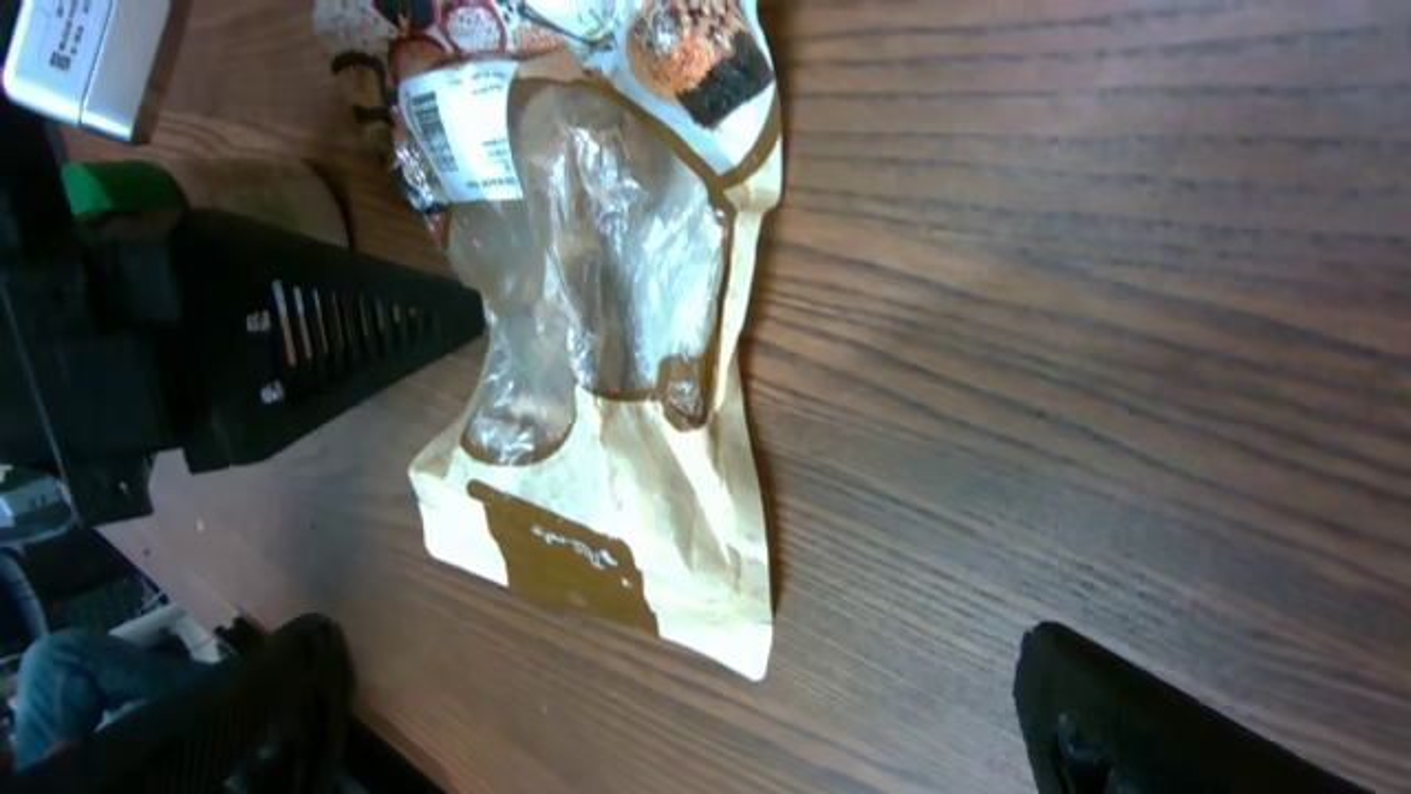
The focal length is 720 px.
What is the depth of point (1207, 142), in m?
0.14
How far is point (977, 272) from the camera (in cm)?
17.3
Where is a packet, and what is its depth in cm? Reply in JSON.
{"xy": [565, 117], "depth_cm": 20.1}
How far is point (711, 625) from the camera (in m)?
0.25
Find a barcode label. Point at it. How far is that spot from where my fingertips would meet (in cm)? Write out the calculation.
Where the fingertips would meet: pixel (697, 656), depth: about 9.5 cm
Barcode label: pixel (453, 100), depth: about 21.2 cm
Ahead = object depth - fingertip depth = 21.2 - 9.5 = 11.7 cm
Right of the fingertips: about -7.3 cm
Down from the fingertips: about -12.2 cm
Total distance = sqrt(ahead^2 + right^2 + down^2) = sqrt(11.7^2 + (-7.3)^2 + (-12.2)^2) = 18.4 cm
